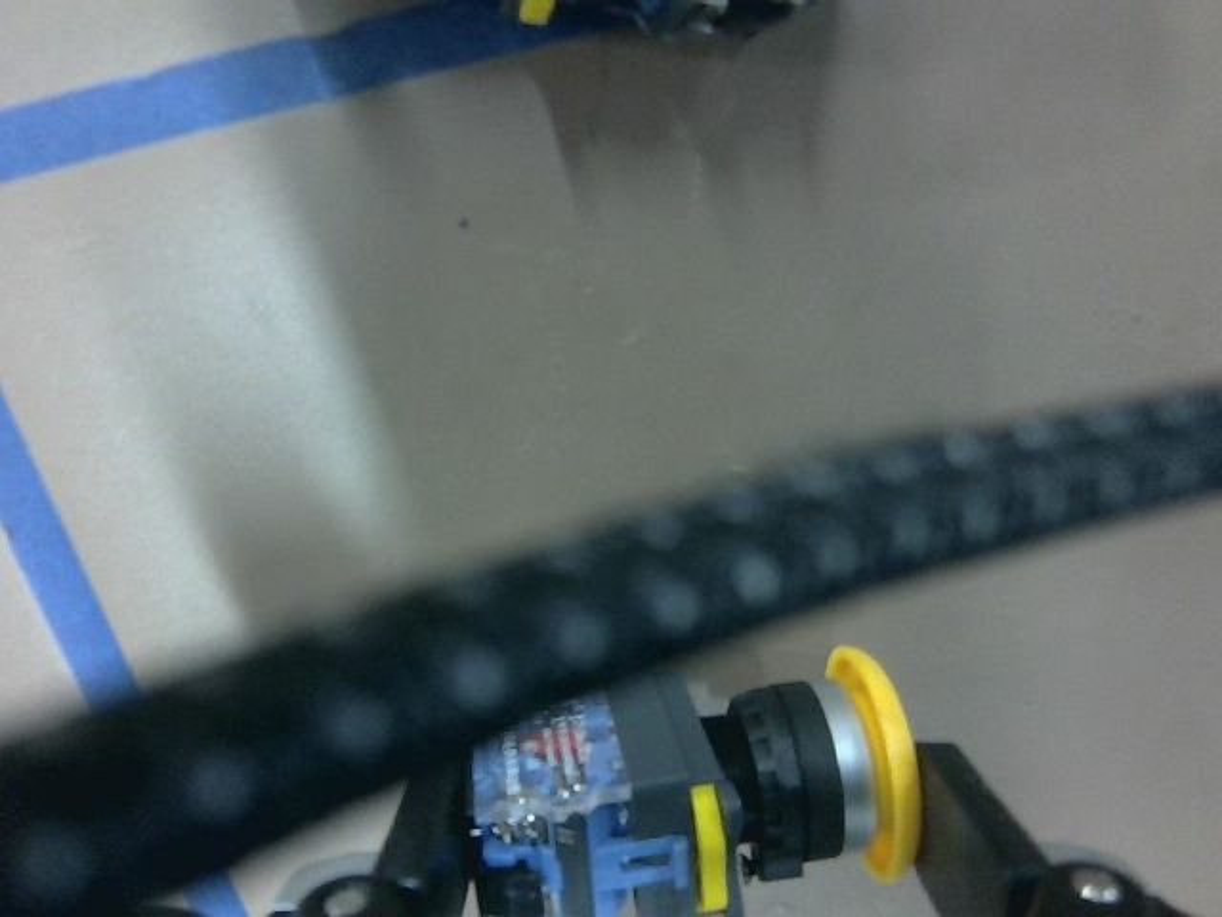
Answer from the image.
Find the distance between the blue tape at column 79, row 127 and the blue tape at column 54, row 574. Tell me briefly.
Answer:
Close to 2.9 inches.
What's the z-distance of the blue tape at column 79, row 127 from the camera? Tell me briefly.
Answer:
5.2 inches or so.
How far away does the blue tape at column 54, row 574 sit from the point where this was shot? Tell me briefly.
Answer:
Maybe 6.0 inches.
